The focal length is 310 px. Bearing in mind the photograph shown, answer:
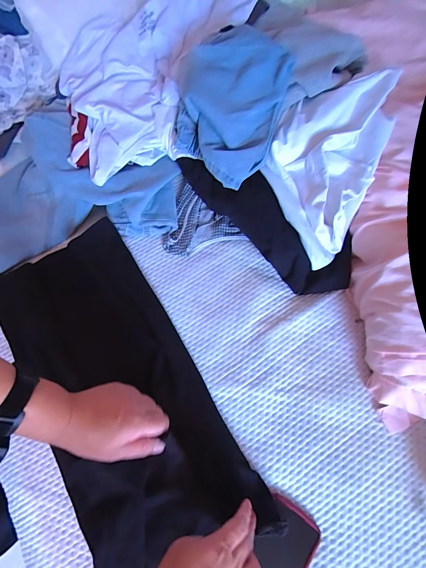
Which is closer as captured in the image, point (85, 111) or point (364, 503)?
point (364, 503)

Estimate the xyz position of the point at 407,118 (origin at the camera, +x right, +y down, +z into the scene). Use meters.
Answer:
(0.314, -0.268, 0.497)

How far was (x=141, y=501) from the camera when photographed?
42.3 cm

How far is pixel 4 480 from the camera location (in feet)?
1.50

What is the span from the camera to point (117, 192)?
57.1 cm

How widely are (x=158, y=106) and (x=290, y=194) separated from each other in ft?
1.06

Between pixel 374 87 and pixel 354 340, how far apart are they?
1.381 feet

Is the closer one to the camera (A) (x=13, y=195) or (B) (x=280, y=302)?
(B) (x=280, y=302)

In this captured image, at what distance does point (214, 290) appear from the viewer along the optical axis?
1.792ft

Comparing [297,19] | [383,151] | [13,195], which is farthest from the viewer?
[13,195]

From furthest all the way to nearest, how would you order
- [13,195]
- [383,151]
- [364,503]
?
1. [13,195]
2. [383,151]
3. [364,503]

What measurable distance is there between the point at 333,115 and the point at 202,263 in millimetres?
330

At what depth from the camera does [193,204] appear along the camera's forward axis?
0.60 m

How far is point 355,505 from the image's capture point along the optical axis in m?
0.43

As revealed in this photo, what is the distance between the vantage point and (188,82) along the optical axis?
0.55 m

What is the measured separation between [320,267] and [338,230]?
65mm

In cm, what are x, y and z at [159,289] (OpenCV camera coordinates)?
(-9.5, 1.1, 55.4)

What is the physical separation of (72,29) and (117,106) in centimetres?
21.4

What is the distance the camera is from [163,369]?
0.49 meters

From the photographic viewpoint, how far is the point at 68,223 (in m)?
0.60

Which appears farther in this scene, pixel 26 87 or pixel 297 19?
pixel 26 87

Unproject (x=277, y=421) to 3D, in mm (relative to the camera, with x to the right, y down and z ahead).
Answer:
(97, 208, 467)

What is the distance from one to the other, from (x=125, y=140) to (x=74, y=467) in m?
0.54
